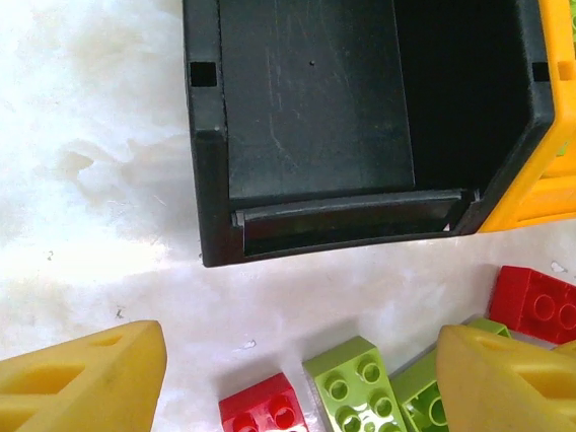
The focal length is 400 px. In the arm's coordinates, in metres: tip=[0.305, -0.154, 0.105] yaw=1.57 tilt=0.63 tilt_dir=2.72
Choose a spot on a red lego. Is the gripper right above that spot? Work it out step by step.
Red lego: pixel (537, 305)
Going straight down, the gripper lands at: (241, 294)
Gap right in the image ≈ 0.146 m
Gap up in the image ≈ -0.007 m
Image right, in the arm's axes = (cos(yaw), sin(yaw)) = (cos(1.57), sin(1.57)) = (0.001, 1.000)
Image up, in the arm's axes = (-sin(yaw), cos(yaw)) = (-1.000, 0.001)
Move = gap right × image right + gap up × image up = 0.146 × (0.001, 1.000) + (-0.007) × (-1.000, 0.001) = (0.007, 0.146) m
Goal = tip + move = (0.305, -0.154) + (0.007, 0.146) = (0.312, -0.008) m
Distance to move = √(0.007² + 0.146²) = 0.146 m
Lined up (within 0.02 m)? 0.146 ≥ 0.02, so no
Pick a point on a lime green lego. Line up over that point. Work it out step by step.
Lime green lego: pixel (348, 374)
Going straight down, the gripper lands at: (241, 294)
Gap right in the image ≈ 0.044 m
Gap up in the image ≈ -0.032 m
Image right, in the arm's axes = (cos(yaw), sin(yaw)) = (cos(1.57), sin(1.57)) = (0.001, 1.000)
Image up, in the arm's axes = (-sin(yaw), cos(yaw)) = (-1.000, 0.001)
Move = gap right × image right + gap up × image up = 0.044 × (0.001, 1.000) + (-0.032) × (-1.000, 0.001) = (0.032, 0.044) m
Goal = tip + move = (0.305, -0.154) + (0.032, 0.044) = (0.337, -0.110) m
Distance to move = √(0.032² + 0.044²) = 0.054 m
Lined up before moving (within 0.02 m)? 0.054 ≥ 0.02, so no
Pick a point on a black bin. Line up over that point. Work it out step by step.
Black bin: pixel (370, 93)
Going straight down, the gripper lands at: (241, 294)
Gap right in the image ≈ 0.062 m
Gap up in the image ≈ 0.099 m
Image right, in the arm's axes = (cos(yaw), sin(yaw)) = (cos(1.57), sin(1.57)) = (0.001, 1.000)
Image up, in the arm's axes = (-sin(yaw), cos(yaw)) = (-1.000, 0.001)
Move = gap right × image right + gap up × image up = 0.062 × (0.001, 1.000) + 0.099 × (-1.000, 0.001) = (-0.099, 0.062) m
Goal = tip + move = (0.305, -0.154) + (-0.099, 0.062) = (0.206, -0.092) m
Distance to move = √((-0.099)² + 0.062²) = 0.117 m
Lined up before moving (within 0.02 m)? 0.117 ≥ 0.02, so no
